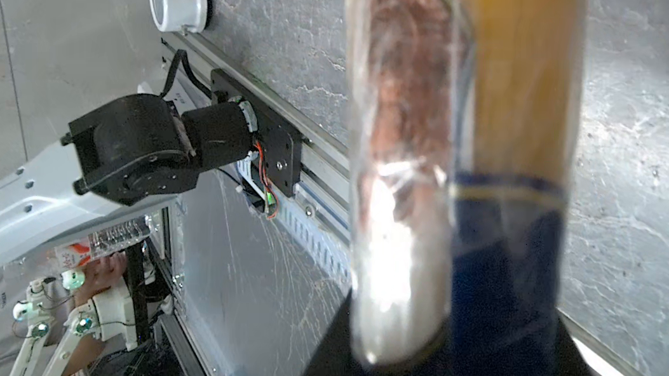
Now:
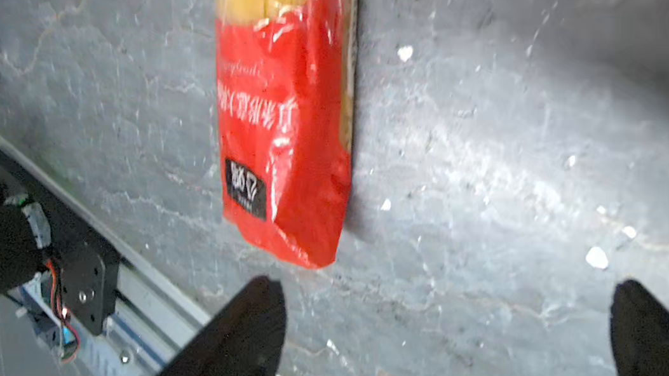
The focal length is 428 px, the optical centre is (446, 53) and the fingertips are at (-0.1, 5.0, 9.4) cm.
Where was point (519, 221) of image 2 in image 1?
[610, 47]
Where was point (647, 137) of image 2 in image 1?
out of view
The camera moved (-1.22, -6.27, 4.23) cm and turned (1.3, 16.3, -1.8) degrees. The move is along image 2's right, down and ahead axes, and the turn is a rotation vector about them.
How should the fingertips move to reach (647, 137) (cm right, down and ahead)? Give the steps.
Match in image 1: out of view, so can't triangulate
Estimated depth ≈ 15.6 cm
Right of the camera ≈ 7.4 cm
Down from the camera ≈ 2.9 cm
From the fingertips = (right, down, depth) - fingertips = (7.4, 2.9, 15.6) - (-0.1, 5.0, 9.4) = (7.5, -2.1, 6.2) cm
Between the fingers? no
